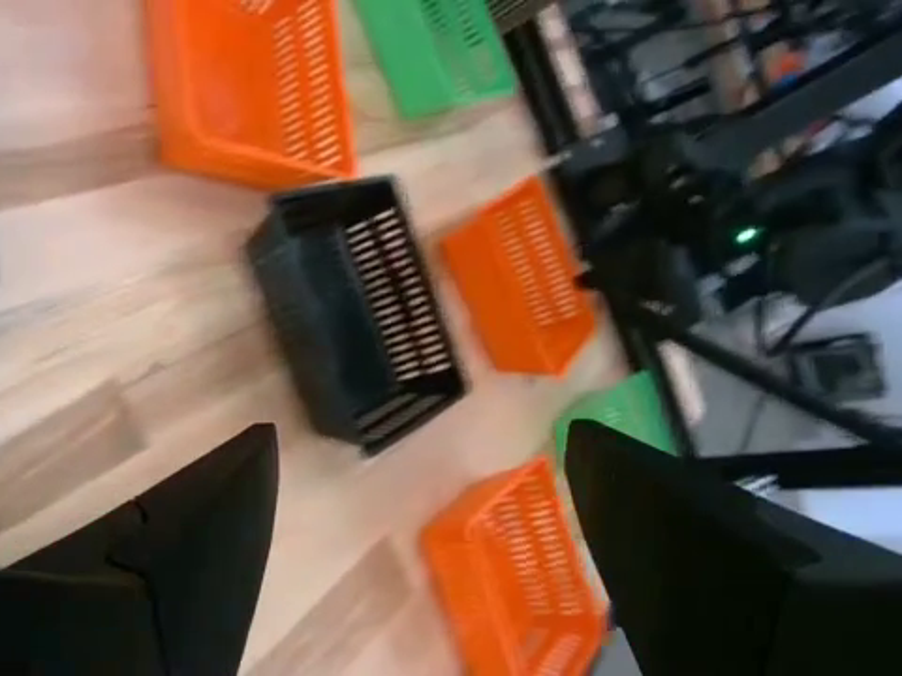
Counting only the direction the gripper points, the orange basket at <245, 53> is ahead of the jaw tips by 0.35 m.
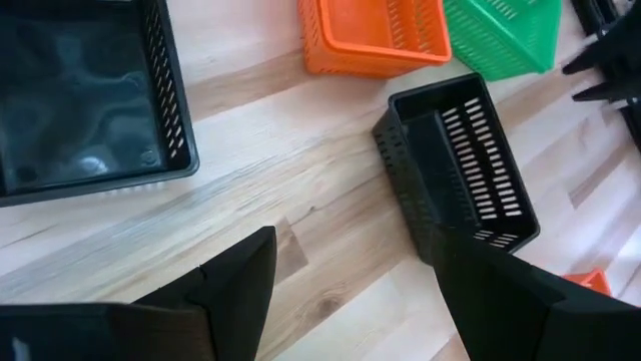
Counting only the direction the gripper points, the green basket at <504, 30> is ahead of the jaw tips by 0.24 m.
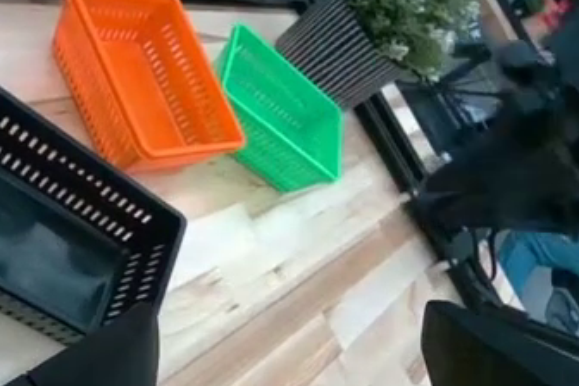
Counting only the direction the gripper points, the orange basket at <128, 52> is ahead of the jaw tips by 0.43 m.
